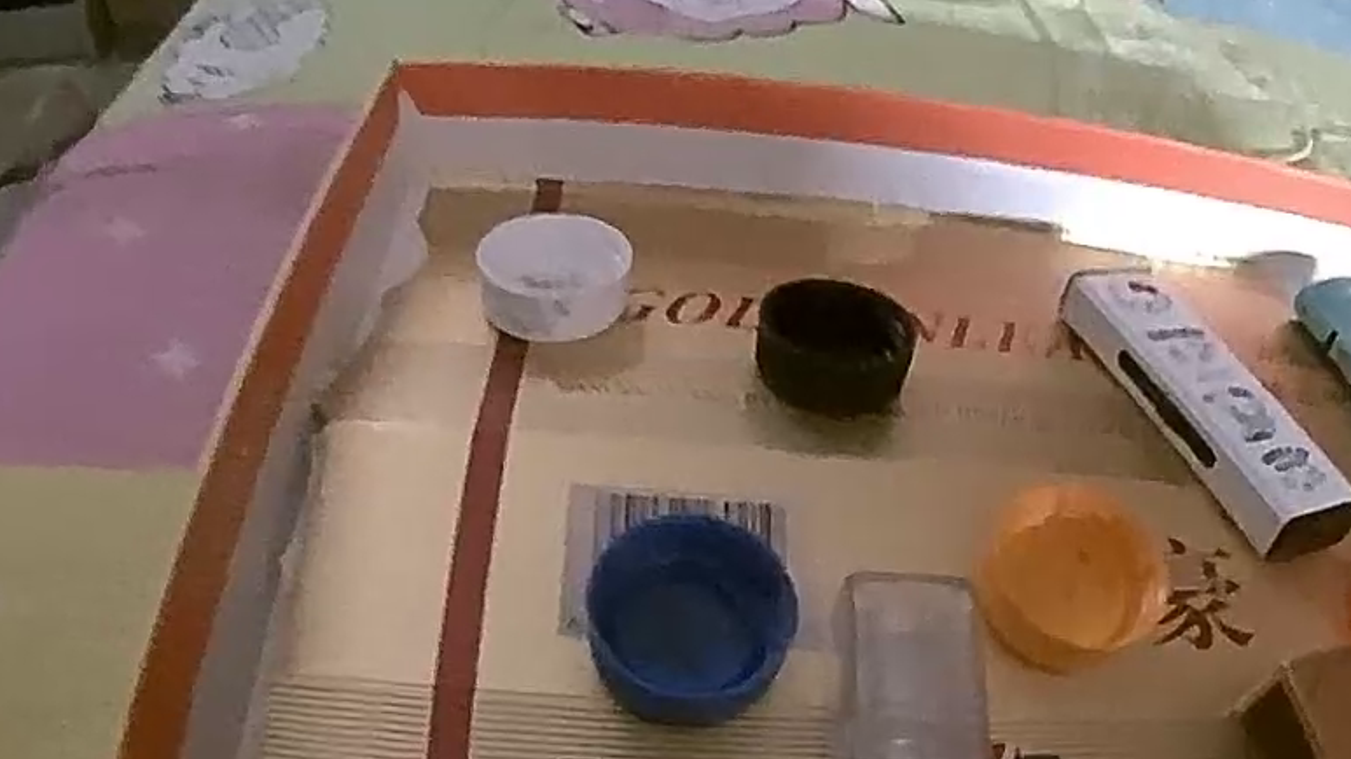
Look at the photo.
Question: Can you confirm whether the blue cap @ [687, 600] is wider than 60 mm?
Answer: No.

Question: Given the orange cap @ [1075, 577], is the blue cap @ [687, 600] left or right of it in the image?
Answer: Left.

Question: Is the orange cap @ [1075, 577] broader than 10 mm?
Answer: Yes.

